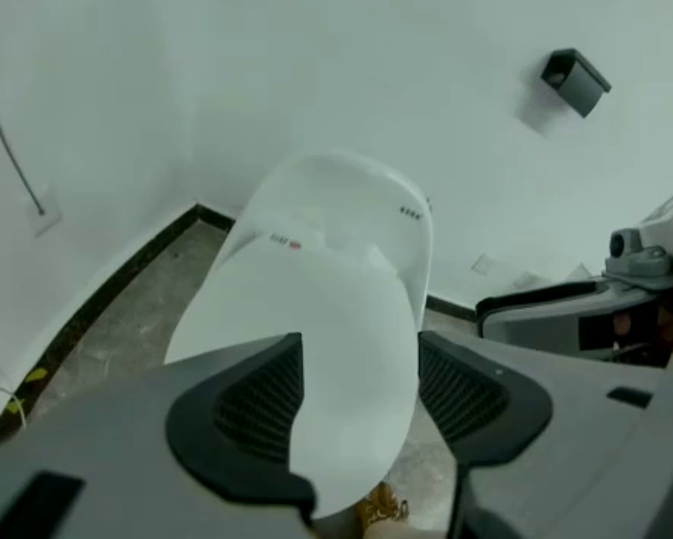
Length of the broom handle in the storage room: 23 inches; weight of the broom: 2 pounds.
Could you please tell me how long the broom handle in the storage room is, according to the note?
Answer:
The broom handle is 23 inches long.
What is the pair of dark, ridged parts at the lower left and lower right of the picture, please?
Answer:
They are the fingers of the gripper.
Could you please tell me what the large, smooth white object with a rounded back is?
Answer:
A white chair
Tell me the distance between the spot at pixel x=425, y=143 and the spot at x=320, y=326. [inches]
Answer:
approximately 23.8 inches
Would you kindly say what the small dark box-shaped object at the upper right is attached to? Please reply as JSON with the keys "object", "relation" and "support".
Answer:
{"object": "small dark box-shaped object", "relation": "on", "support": "wall"}
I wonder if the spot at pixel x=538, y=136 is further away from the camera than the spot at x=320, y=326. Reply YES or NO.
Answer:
YES
